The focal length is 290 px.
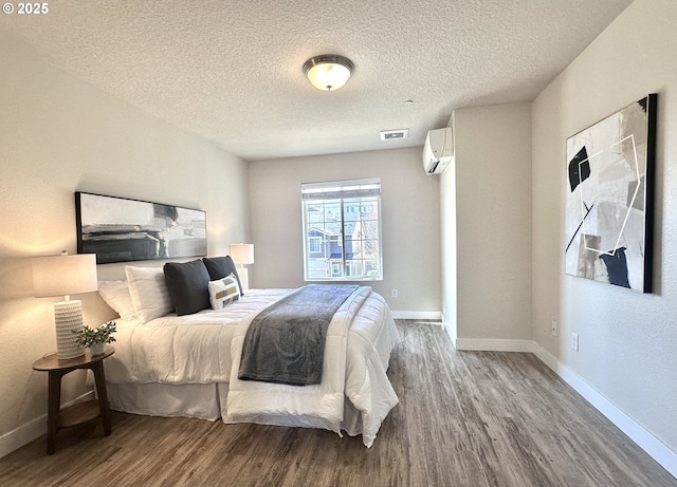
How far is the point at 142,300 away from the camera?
2271 millimetres

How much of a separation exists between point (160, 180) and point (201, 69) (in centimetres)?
130

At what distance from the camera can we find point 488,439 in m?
1.79

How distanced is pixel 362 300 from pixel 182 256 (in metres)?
2.08

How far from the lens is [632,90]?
1739 mm

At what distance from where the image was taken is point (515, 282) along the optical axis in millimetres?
3055

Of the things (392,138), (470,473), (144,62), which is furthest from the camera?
(392,138)

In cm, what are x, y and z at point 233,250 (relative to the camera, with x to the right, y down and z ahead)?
(-139, 10, 386)

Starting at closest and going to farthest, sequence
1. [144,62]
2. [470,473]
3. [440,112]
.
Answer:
[470,473] < [144,62] < [440,112]

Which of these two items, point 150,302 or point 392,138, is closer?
point 150,302

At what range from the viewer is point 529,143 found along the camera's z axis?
300cm

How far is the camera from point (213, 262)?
9.75ft

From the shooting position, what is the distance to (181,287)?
2.40 metres

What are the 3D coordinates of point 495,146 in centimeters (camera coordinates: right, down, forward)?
(163, -101, 305)

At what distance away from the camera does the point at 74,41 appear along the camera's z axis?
185 centimetres

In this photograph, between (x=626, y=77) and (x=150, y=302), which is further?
(x=150, y=302)

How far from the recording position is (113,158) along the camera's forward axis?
8.27 ft

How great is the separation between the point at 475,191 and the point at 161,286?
10.3 feet

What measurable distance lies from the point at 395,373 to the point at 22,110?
11.1 ft

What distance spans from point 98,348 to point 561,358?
3.58m

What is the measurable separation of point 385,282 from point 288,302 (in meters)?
2.28

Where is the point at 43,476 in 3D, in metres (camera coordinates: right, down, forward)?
(-1.60, 1.27, 1.59)

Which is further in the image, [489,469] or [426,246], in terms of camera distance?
[426,246]
